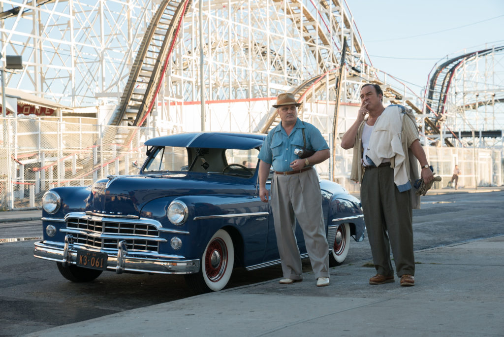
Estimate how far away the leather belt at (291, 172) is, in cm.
880.0
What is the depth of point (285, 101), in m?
8.70
